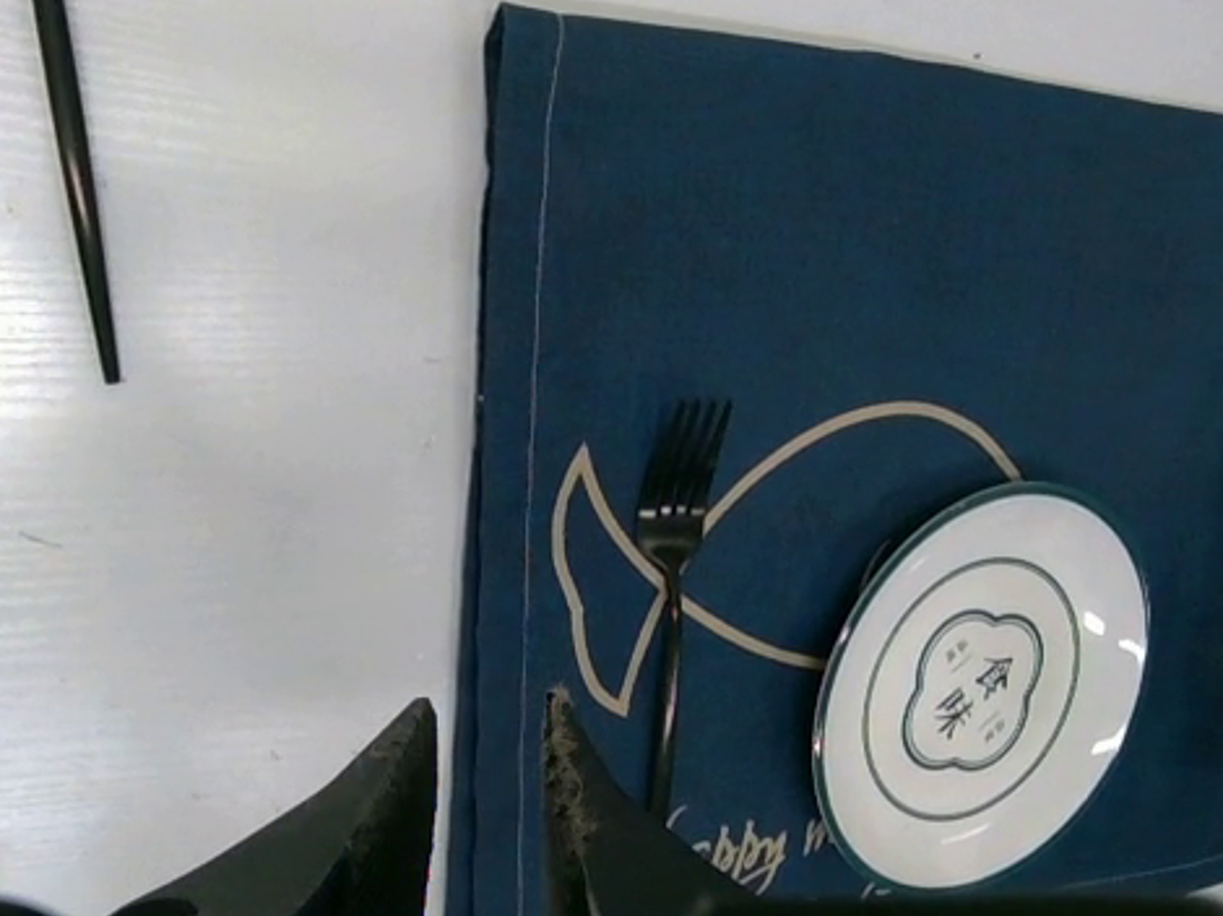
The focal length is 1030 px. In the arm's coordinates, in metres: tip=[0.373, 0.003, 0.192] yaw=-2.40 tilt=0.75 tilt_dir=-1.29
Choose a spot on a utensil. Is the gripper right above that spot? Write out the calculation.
Utensil: at (89, 261)
Going straight down, the gripper lands at: (286, 532)
Offset right in the picture ≈ -0.050 m
Offset up in the picture ≈ 0.077 m
Picture right, in the arm's axes = (cos(yaw), sin(yaw)) = (cos(-2.40), sin(-2.40)) = (-0.737, -0.675)
Picture up, in the arm's axes = (-sin(yaw), cos(yaw)) = (0.675, -0.737)
Move = offset right × picture right + offset up × picture up = -0.050 × (-0.737, -0.675) + 0.077 × (0.675, -0.737) = (0.089, -0.023) m
New position = tip + move = (0.373, 0.003) + (0.089, -0.023) = (0.462, -0.020) m
Length of the move = √(0.089² + (-0.023)²) = 0.092 m
Lined up (within 0.02 m)? 0.092 ≥ 0.02, so no
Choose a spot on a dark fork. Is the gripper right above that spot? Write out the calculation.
Dark fork: at (685, 456)
Going straight down, the gripper lands at: (286, 532)
Offset right in the picture ≈ 0.136 m
Offset up in the picture ≈ 0.020 m
Picture right, in the arm's axes = (cos(yaw), sin(yaw)) = (cos(-2.40), sin(-2.40)) = (-0.737, -0.675)
Picture up, in the arm's axes = (-sin(yaw), cos(yaw)) = (0.675, -0.737)
Move = offset right × picture right + offset up × picture up = 0.136 × (-0.737, -0.675) + 0.020 × (0.675, -0.737) = (-0.087, -0.107) m
New position = tip + move = (0.373, 0.003) + (-0.087, -0.107) = (0.286, -0.104) m
Length of the move = √((-0.087)² + (-0.107)²) = 0.138 m
Lined up (within 0.02 m)? 0.138 ≥ 0.02, so no
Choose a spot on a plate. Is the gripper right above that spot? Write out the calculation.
Plate: at (984, 672)
Going straight down, the gripper lands at: (286, 532)
Offset right in the picture ≈ 0.289 m
Offset up in the picture ≈ -0.075 m
Picture right, in the arm's axes = (cos(yaw), sin(yaw)) = (cos(-2.40), sin(-2.40)) = (-0.737, -0.675)
Picture up, in the arm's axes = (-sin(yaw), cos(yaw)) = (0.675, -0.737)
Move = offset right × picture right + offset up × picture up = 0.289 × (-0.737, -0.675) + (-0.075) × (0.675, -0.737) = (-0.264, -0.140) m
New position = tip + move = (0.373, 0.003) + (-0.264, -0.140) = (0.109, -0.137) m
Length of the move = √((-0.264)² + (-0.140)²) = 0.299 m
Lined up (within 0.02 m)? 0.299 ≥ 0.02, so no
